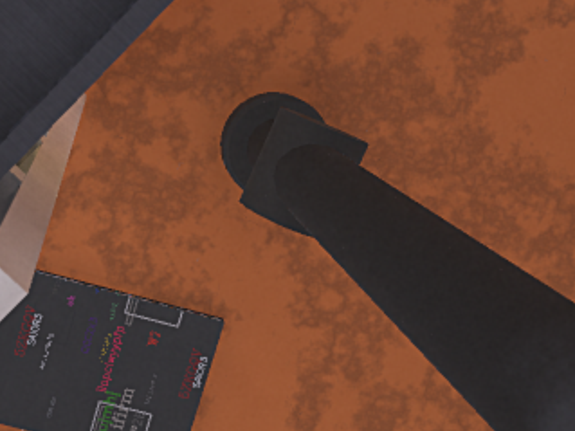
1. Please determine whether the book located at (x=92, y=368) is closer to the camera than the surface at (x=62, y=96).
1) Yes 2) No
2) No
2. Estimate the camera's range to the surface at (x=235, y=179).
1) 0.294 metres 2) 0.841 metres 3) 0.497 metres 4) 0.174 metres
2) 0.841 metres
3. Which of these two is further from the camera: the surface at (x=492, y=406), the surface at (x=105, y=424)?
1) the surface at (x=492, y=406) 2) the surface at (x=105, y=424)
2) the surface at (x=105, y=424)
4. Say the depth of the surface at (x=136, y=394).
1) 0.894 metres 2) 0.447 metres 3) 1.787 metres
1) 0.894 metres
